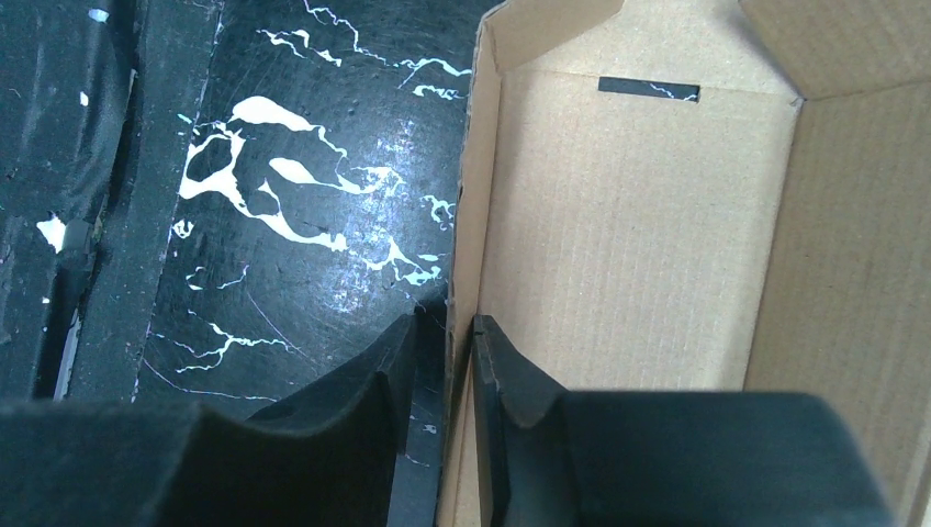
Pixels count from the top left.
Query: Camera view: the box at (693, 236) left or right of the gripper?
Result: right
